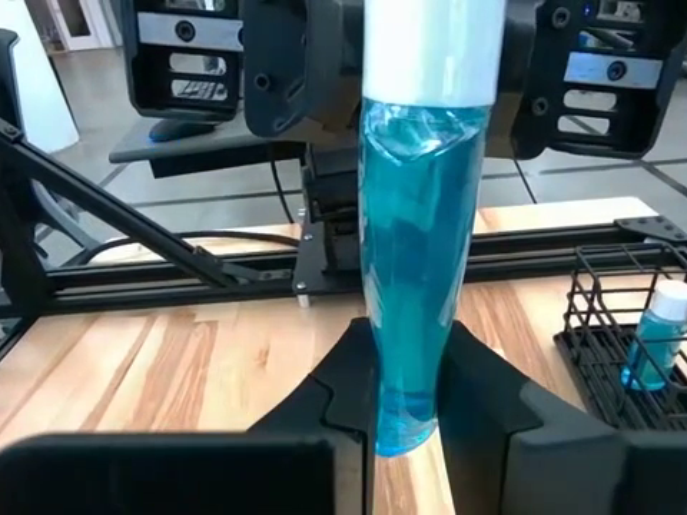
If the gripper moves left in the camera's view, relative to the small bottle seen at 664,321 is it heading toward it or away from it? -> away from it
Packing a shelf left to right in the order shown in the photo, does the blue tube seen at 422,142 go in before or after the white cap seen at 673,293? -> before
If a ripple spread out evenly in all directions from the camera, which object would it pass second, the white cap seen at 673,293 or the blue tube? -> the white cap
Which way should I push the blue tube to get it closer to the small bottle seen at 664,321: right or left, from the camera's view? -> right
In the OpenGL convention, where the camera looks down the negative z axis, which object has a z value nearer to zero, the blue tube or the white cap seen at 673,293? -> the blue tube
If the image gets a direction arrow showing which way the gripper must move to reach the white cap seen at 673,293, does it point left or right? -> right
